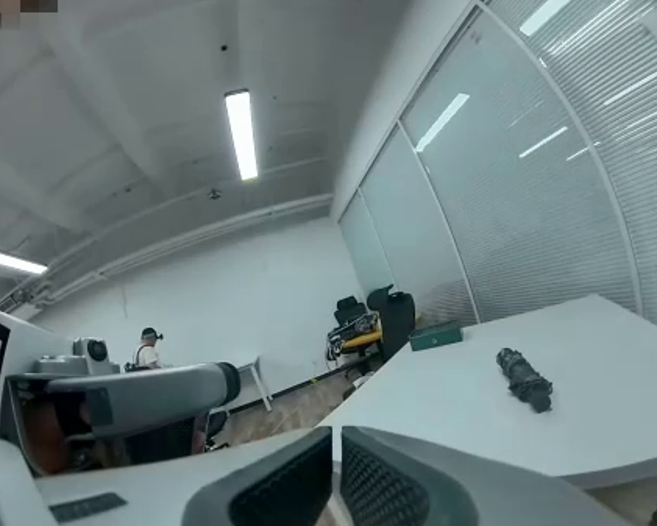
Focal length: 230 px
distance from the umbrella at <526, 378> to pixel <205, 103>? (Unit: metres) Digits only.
3.34
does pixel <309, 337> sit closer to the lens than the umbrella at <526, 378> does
No.
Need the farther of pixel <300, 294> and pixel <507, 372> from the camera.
pixel <300, 294>
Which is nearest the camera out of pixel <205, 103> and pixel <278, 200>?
pixel <205, 103>
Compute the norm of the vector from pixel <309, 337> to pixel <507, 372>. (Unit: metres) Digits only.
3.13
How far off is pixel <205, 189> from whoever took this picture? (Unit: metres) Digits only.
2.69
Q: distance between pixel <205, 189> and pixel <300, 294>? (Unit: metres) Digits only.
1.91
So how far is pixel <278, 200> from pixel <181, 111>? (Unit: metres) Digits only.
1.93
